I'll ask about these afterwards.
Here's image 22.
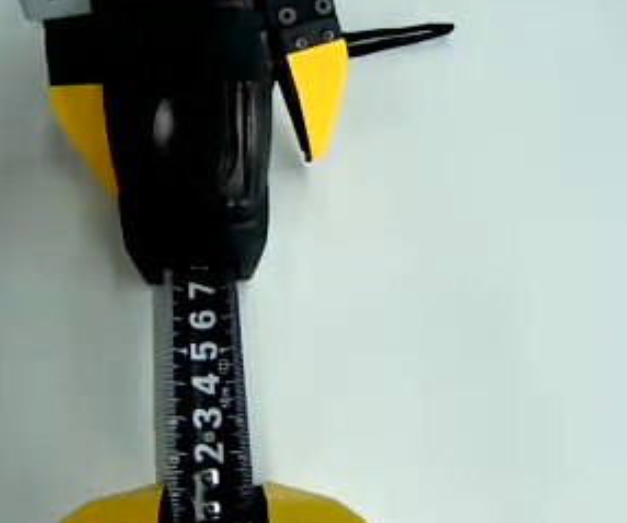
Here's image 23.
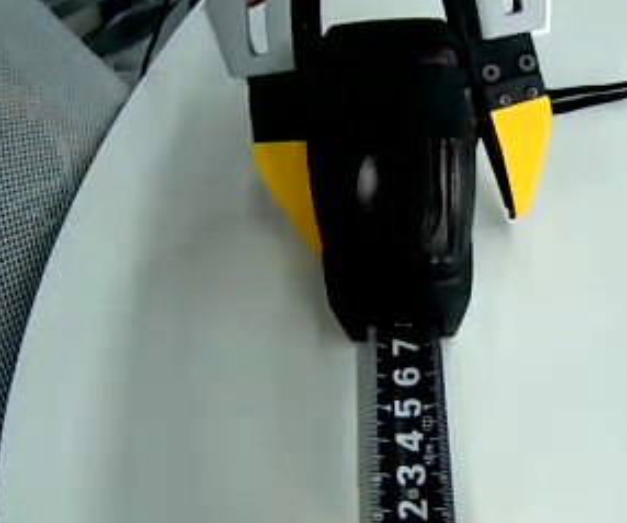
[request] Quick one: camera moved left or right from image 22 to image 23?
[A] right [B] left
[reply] [B]
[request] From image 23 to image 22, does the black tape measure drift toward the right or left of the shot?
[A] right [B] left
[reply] [B]
